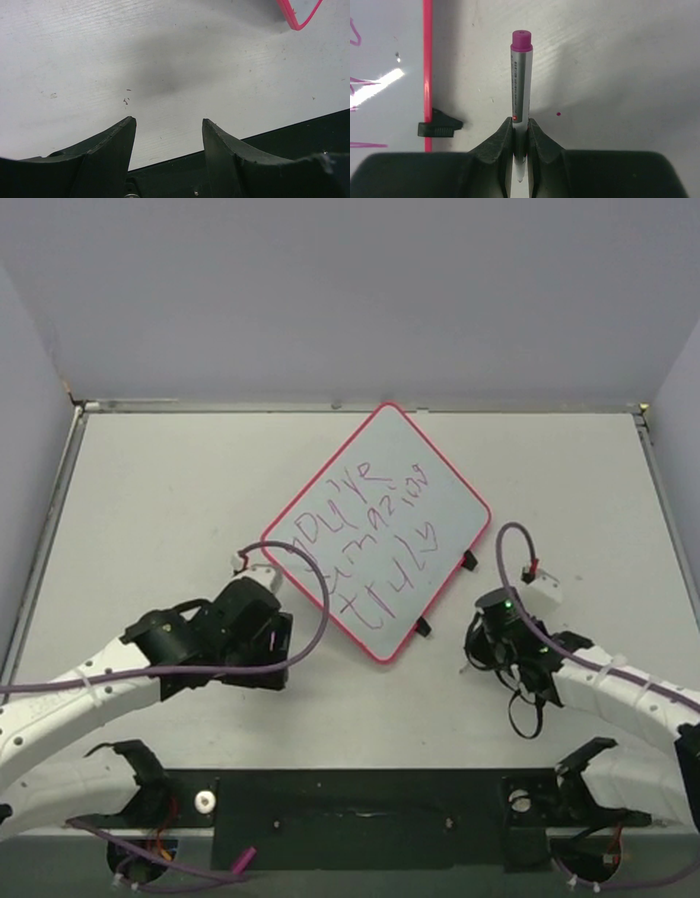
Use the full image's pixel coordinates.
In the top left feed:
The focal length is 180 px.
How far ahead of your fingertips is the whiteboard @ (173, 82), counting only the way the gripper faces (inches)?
3.2 inches.
